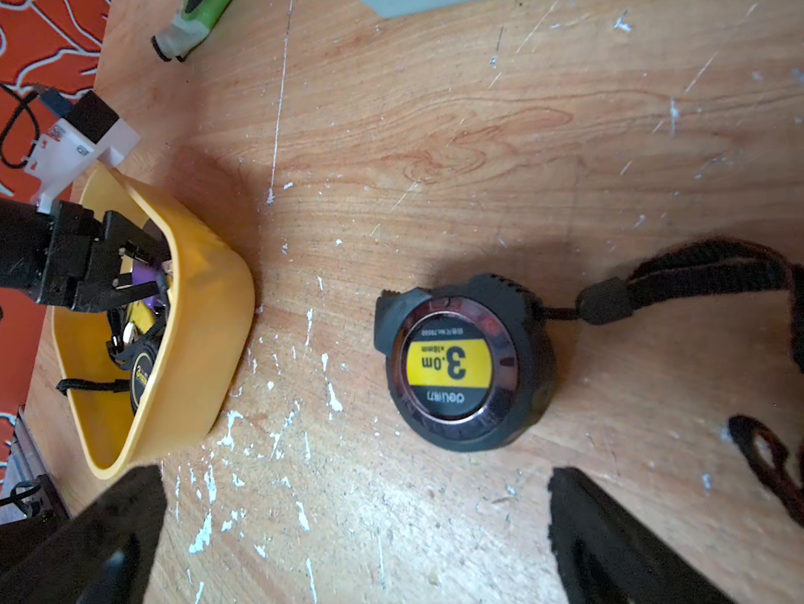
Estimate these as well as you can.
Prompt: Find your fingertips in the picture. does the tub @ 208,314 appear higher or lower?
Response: The tub @ 208,314 is higher in the picture.

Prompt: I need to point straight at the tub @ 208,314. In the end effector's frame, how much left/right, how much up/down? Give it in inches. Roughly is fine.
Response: Shift 4 inches to the left and 2 inches down.

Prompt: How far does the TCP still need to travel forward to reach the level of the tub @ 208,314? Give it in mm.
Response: 141 millimetres in the pointing direction.

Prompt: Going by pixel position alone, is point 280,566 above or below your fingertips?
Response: In the image, point 280,566 is below the fingertips.

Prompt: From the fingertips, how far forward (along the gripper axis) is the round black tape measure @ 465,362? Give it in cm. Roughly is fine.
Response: About 5 centimetres, forward only.

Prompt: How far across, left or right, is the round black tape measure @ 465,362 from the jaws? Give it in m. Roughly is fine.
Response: Maybe 0.04 metres to the right.

